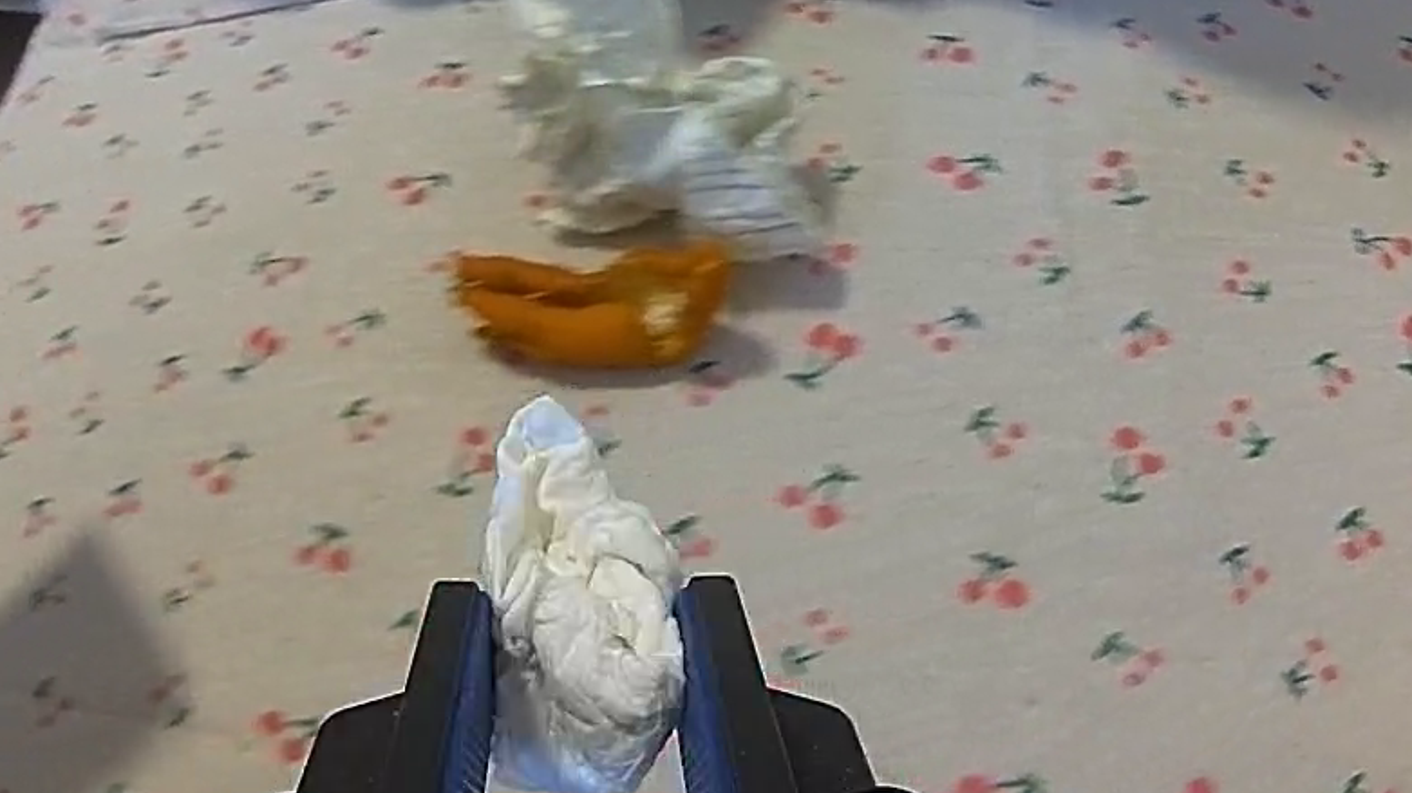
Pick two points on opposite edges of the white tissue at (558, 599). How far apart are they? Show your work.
True span ≈ 2.0 cm
Edge pixels: (489, 602), (676, 595)
Apparent span = √((676 - 489)² + (602 - 595)²) = 187 px
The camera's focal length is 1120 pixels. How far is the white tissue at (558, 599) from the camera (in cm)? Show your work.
Depth = focal length · true span / apparent span = 1120 · 2.0 / 187 = 12.0 cm
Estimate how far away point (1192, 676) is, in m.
0.192
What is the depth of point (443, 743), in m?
0.088
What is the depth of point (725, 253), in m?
0.246
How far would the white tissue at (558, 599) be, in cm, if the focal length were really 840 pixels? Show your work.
Depth = focal length · true span / apparent span = 840 · 2.0 / 187 = 9.0 cm
